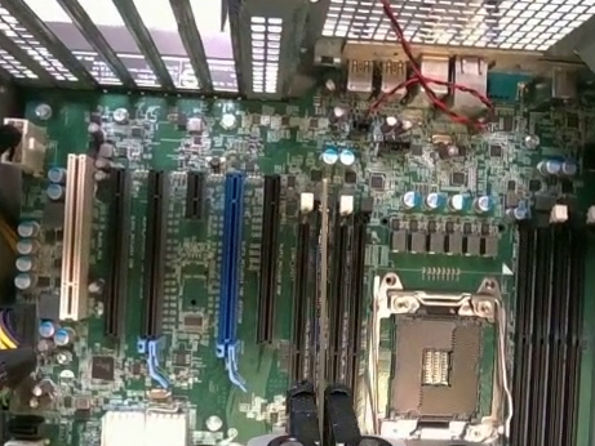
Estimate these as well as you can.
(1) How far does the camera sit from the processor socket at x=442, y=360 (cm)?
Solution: I'd say 27.8cm.
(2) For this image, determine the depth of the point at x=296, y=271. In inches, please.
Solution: I'd estimate 10.9in.
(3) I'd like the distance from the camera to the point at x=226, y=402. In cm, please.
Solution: 26.9cm or so.
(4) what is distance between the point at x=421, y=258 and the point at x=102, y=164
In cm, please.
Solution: Roughly 17.8cm.
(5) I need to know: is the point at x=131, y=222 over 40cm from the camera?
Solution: No.
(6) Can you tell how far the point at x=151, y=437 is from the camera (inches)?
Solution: Estimated at 10.1in.
